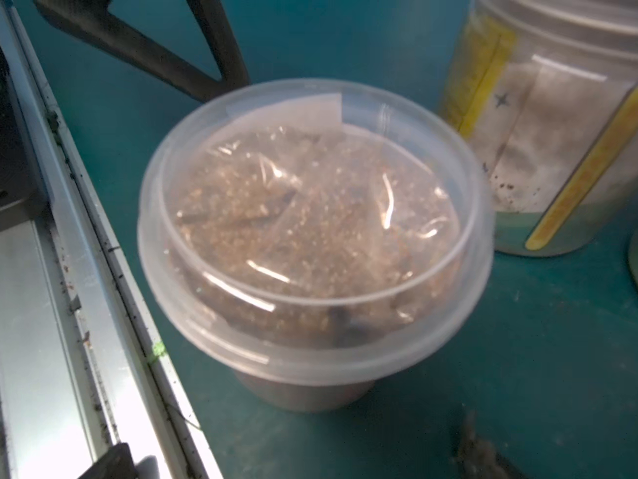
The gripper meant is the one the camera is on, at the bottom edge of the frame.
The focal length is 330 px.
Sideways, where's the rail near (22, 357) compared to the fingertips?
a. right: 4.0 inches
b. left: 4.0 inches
b. left: 4.0 inches
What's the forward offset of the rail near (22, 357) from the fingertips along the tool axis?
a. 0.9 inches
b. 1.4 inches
b. 1.4 inches
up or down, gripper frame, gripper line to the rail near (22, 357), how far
Up: 0.3 inches
